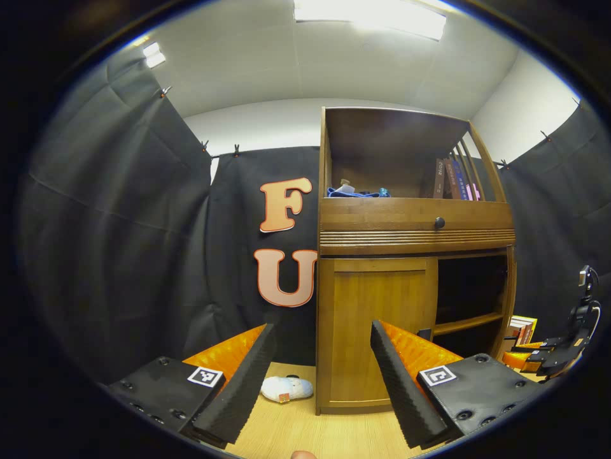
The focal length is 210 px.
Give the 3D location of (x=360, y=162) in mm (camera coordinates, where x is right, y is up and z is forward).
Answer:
(261, 370, 908)

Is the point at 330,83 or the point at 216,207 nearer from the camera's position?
the point at 216,207

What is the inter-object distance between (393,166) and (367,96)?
5.570 ft

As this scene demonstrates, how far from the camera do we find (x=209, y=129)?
1900mm

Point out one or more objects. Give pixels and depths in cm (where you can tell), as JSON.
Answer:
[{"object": "tall brown wooden shoe cabinet", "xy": [416, 236], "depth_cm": 40.7}, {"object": "pale wooden floor", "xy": [324, 433]}]

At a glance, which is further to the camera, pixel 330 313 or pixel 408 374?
pixel 330 313

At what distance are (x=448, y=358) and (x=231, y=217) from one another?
1.12m

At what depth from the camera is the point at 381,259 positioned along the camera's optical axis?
412 millimetres

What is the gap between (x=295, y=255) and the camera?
98.0 centimetres

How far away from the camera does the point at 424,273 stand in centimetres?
39.0

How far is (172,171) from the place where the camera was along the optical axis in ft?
2.46

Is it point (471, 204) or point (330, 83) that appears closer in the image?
point (471, 204)

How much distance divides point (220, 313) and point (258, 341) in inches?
37.76

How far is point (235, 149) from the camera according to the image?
1299 millimetres

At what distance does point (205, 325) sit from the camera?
0.80m

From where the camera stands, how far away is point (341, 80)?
1598mm

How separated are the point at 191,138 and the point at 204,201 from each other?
418 millimetres

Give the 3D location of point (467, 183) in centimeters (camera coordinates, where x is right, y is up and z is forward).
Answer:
(63.8, 21.2, 60.3)
